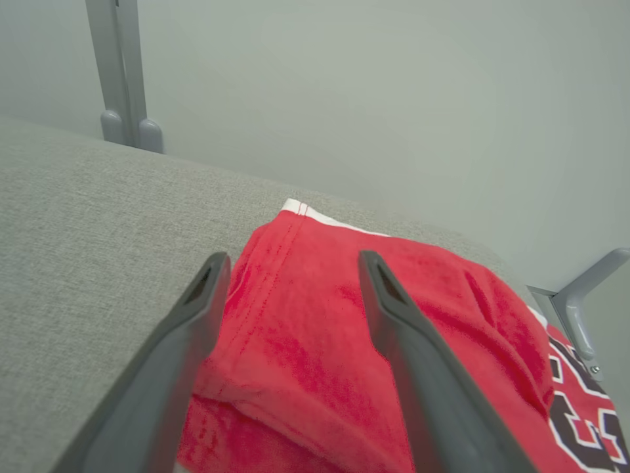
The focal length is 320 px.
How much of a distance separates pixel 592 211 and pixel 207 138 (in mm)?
712

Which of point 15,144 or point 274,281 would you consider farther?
point 15,144

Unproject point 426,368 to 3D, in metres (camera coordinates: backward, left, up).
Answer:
(-0.071, -0.024, -0.028)

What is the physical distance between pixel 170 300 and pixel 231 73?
426 mm

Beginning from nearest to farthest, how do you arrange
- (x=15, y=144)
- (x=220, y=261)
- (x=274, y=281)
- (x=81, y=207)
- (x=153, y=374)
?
(x=153, y=374), (x=220, y=261), (x=274, y=281), (x=81, y=207), (x=15, y=144)

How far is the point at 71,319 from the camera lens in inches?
6.24

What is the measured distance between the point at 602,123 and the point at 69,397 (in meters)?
0.70

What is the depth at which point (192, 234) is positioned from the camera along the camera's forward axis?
0.23 metres

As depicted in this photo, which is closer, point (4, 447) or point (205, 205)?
point (4, 447)

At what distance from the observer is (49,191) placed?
0.21 meters

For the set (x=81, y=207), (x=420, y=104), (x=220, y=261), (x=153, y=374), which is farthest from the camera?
(x=420, y=104)

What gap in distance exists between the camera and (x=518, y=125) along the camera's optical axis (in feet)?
1.72

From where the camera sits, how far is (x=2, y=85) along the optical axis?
1.693ft

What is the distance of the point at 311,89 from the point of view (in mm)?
504

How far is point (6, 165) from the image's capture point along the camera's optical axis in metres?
0.22

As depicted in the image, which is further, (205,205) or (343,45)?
(343,45)

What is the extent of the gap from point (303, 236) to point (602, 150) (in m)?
0.60

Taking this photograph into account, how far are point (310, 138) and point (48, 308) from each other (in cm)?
47.2

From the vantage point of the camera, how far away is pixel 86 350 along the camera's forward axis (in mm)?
151

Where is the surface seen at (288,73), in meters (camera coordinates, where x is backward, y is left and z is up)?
(-0.488, 0.040, 0.247)

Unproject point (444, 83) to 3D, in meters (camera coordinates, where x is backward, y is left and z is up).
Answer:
(-0.487, -0.188, 0.224)

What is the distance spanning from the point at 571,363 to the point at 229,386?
22.6 centimetres

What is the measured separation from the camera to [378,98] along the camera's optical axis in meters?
0.51
